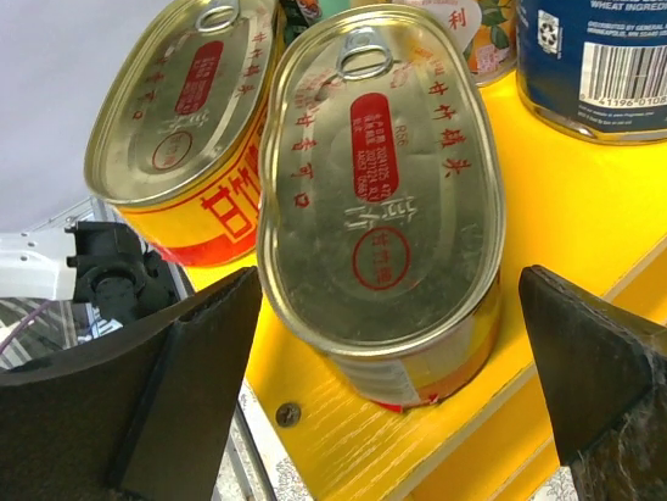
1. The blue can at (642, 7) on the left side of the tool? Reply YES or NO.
NO
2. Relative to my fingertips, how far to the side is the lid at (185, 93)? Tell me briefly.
From here, 8.3 centimeters to the left.
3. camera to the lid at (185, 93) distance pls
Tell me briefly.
18.9 centimeters from the camera.
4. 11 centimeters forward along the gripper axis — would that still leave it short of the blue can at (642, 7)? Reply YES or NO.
NO
